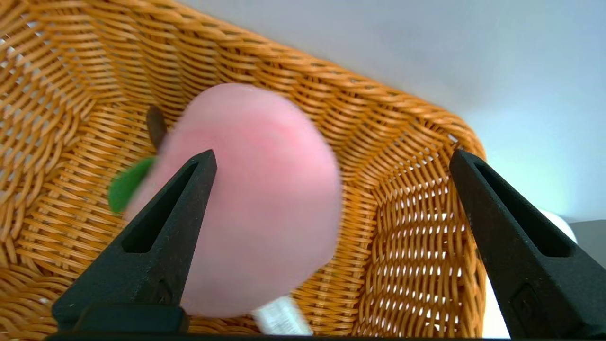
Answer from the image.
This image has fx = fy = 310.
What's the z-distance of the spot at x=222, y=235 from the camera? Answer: Roughly 13.4 centimetres.
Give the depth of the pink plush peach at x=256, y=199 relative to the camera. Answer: Its depth is about 13.5 centimetres.
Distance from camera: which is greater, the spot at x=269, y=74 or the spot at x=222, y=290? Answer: It's the spot at x=269, y=74.
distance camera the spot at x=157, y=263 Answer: Estimated at 6.9 centimetres.
